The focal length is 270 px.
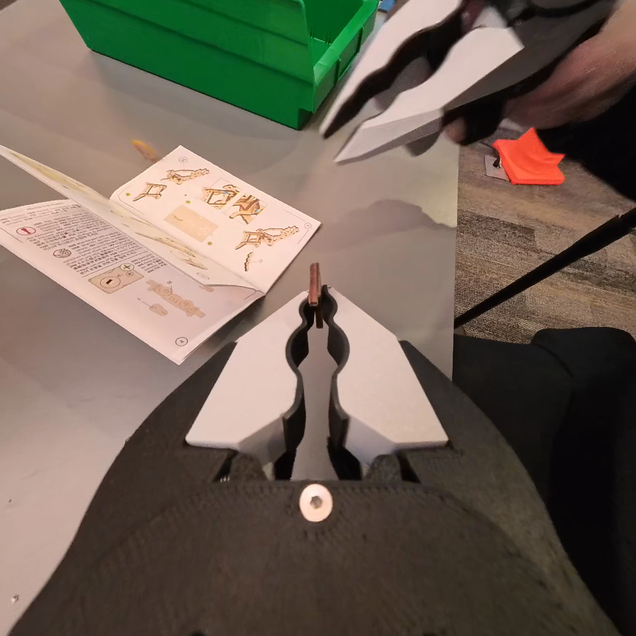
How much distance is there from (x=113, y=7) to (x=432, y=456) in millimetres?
437

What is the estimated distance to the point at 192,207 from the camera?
0.776 ft

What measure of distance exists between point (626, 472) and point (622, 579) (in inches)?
2.09

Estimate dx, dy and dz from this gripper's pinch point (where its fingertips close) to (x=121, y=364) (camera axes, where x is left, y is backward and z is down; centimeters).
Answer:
(13.5, -3.1, 4.7)

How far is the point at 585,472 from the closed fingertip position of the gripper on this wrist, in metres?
0.213

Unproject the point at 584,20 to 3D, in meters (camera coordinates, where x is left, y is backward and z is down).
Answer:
(-0.120, -0.120, -0.134)

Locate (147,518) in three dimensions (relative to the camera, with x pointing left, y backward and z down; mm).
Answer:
(32, -50, 38)

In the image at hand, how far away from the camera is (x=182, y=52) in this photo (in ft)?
0.867

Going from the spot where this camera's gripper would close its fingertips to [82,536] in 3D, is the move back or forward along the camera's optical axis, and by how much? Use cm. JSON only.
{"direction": "back", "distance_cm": 10.3}

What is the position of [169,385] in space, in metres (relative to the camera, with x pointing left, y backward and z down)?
(0.101, -0.181, 0.046)

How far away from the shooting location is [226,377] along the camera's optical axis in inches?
3.17

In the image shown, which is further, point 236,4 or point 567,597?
point 236,4

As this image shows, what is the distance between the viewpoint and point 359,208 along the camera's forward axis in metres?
0.261

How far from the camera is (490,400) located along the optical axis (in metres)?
0.207

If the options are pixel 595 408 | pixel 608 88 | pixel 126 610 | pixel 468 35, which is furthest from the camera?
pixel 595 408

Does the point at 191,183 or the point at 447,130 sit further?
the point at 191,183

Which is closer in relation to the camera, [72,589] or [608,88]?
[72,589]

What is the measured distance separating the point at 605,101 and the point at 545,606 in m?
0.273

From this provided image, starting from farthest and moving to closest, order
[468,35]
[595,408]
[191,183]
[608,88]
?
[191,183] → [595,408] → [608,88] → [468,35]

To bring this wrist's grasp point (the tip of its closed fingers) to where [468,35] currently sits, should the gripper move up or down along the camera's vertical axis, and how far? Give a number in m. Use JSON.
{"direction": "up", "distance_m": 0.131}

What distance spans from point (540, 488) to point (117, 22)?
0.543 metres

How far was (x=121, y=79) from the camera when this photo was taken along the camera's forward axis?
11.48 inches

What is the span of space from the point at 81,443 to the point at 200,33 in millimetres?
346

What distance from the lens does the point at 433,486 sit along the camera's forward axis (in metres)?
0.055

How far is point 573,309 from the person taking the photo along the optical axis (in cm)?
109.3

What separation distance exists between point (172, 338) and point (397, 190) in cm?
25.1

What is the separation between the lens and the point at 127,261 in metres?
0.182
